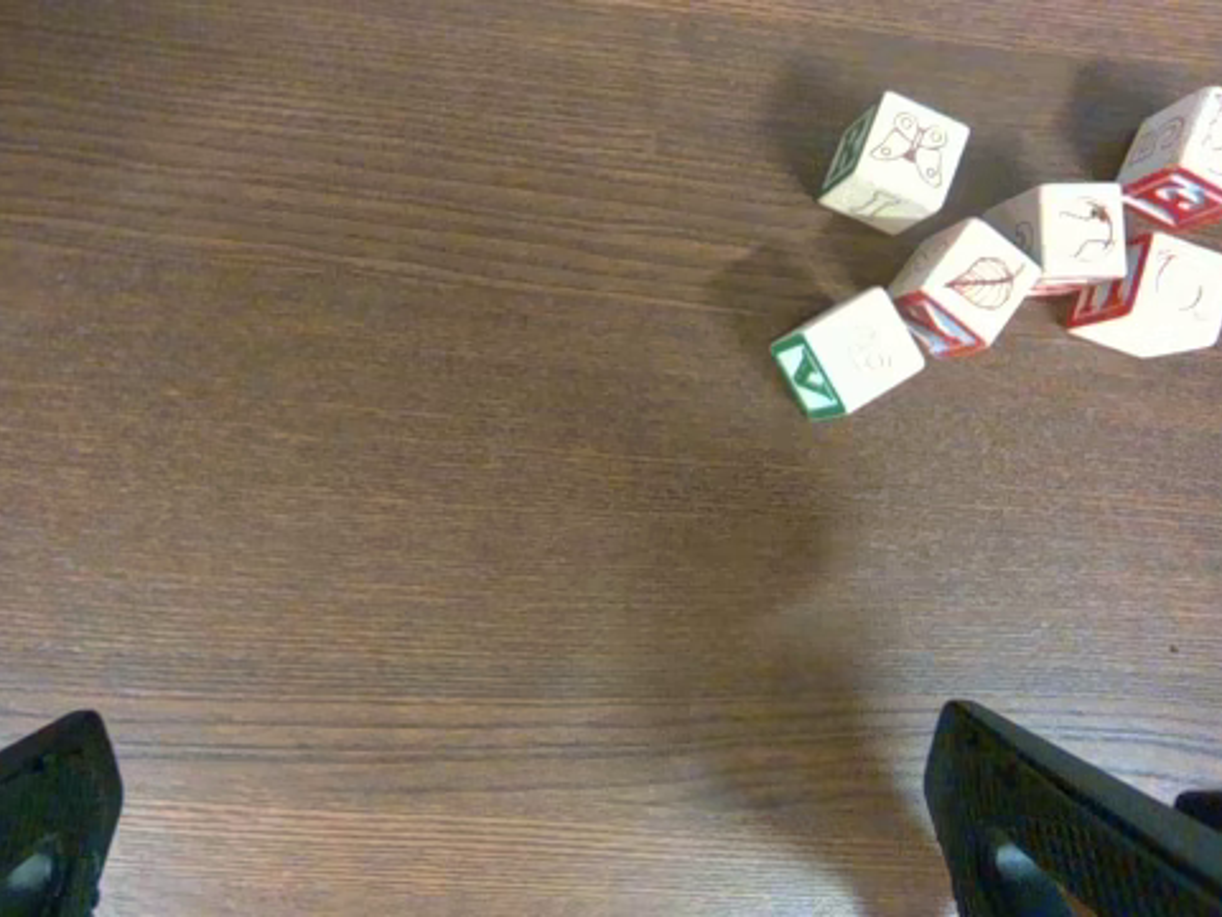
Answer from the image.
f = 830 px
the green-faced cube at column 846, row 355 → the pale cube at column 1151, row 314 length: 10 cm.
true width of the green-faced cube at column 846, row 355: 4 cm.
